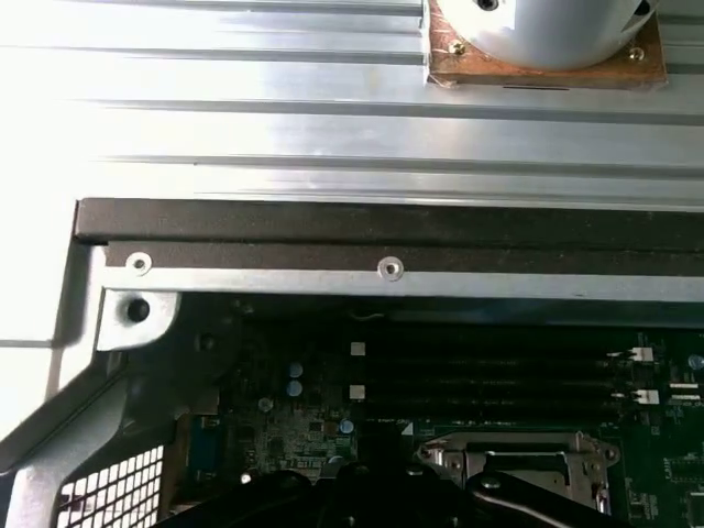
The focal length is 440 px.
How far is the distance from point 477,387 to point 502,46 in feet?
0.697

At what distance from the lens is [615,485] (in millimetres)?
216

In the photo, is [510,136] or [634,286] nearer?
[634,286]

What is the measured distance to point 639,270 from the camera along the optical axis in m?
0.087

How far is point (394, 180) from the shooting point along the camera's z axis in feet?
0.900

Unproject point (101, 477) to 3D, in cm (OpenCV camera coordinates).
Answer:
(-7.9, 6.6, 13.6)

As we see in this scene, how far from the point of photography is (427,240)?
87mm

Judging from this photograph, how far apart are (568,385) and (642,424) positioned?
43 millimetres

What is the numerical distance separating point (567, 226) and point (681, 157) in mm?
267

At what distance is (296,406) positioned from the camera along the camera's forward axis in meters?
0.221

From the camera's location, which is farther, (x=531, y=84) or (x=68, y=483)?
(x=531, y=84)

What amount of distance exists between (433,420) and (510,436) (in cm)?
3.9

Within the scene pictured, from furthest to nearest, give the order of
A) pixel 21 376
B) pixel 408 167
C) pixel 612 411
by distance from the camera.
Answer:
pixel 408 167, pixel 612 411, pixel 21 376

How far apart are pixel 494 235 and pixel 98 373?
86 millimetres

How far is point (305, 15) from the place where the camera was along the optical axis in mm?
301

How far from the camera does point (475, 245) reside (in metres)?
0.087

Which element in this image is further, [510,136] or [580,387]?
[510,136]

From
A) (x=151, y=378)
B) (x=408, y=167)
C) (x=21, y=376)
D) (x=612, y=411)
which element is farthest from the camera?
(x=408, y=167)

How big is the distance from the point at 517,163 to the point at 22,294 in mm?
269

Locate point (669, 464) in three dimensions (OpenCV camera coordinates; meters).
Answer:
(0.161, 0.100, 0.219)

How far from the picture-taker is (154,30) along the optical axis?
0.973 feet

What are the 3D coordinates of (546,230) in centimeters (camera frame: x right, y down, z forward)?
(3.9, -0.8, 8.7)

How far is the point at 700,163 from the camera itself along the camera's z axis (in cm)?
28.1
